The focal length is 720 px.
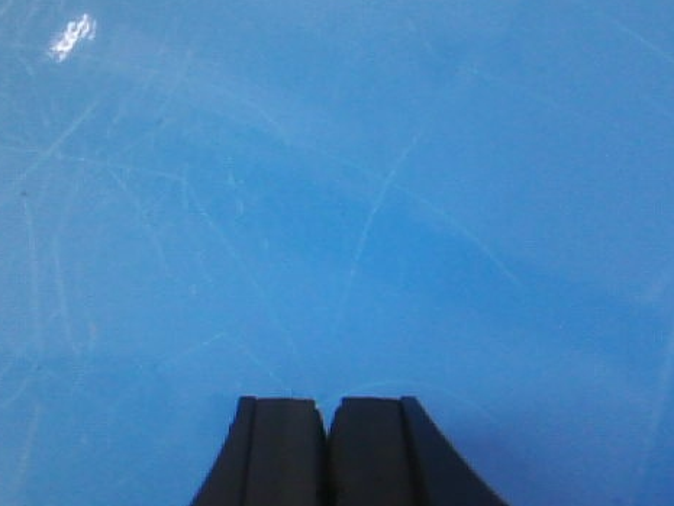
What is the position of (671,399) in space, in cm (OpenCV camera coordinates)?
(7.3, 3.2, 15.9)

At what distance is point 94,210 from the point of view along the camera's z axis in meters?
0.147

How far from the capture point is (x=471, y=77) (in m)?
0.156

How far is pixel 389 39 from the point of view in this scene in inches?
6.10

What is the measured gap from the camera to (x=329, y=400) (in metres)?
0.149

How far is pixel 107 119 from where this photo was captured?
147 mm

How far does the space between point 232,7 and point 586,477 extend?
4.94 inches

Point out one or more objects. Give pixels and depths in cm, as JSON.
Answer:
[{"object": "tall glossy bright-blue door panel", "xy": [300, 154], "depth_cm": 15.2}]

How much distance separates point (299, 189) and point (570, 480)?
0.085 meters

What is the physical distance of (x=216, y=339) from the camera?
5.83 inches

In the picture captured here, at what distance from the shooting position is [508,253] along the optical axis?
0.156 meters

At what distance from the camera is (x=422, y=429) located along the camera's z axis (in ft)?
0.335

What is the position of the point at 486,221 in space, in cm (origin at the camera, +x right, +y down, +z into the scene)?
(3.2, -0.7, 15.6)

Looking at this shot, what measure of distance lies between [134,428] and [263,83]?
7.6cm

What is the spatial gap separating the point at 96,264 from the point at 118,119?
1.18 inches
